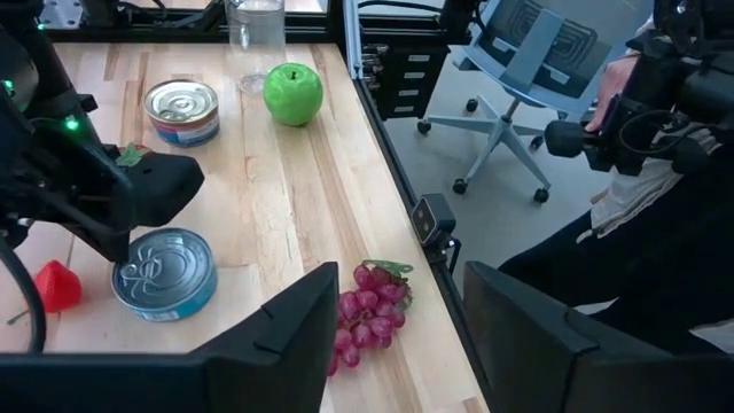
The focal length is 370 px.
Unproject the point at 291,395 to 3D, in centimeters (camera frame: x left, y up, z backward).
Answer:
(1.3, -3.1, -6.2)

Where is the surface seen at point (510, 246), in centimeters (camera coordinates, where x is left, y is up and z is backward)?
(-59.5, -15.3, -156.7)

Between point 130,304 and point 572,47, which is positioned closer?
point 130,304

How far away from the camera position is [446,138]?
75.27 inches

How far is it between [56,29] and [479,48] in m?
1.297

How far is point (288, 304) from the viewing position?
0.247 feet

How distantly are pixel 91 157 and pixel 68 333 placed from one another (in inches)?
6.67

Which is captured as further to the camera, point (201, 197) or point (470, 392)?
point (201, 197)

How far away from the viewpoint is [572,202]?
1.791m

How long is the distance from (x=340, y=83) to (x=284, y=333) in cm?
59.5

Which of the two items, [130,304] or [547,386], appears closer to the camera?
[547,386]

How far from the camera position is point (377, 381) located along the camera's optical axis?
0.344 meters

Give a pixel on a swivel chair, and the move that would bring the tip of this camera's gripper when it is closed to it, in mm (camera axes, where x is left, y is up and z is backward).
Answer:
[522,69], offset (-530, 518, -1201)

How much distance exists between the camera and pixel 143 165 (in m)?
0.277

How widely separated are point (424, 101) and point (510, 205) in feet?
3.418

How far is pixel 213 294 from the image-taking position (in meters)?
0.367

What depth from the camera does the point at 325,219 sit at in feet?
1.453

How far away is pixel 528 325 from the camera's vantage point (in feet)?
0.236
